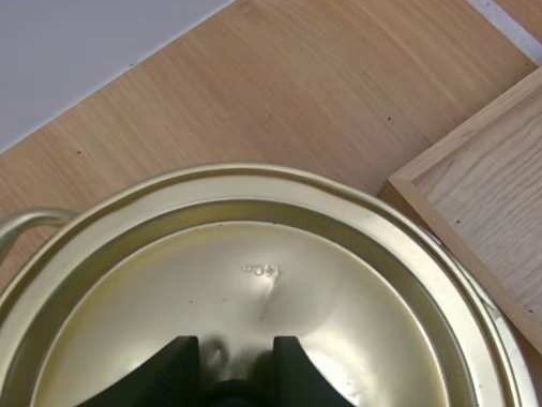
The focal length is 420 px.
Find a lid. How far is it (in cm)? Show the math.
Position in the image: (235, 257)
Edge pixels: (1, 298), (513, 351)
Apparent span = sqrt((513 - 1)^2 + (351 - 298)^2) = 515 px
Actual span ≈ 16.2 cm
Depth = focal length * actual span / apparent span = 420 * 16.2 / 515 = 13.2 cm
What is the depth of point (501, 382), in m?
0.131
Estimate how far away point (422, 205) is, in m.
0.195
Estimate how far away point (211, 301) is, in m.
0.140
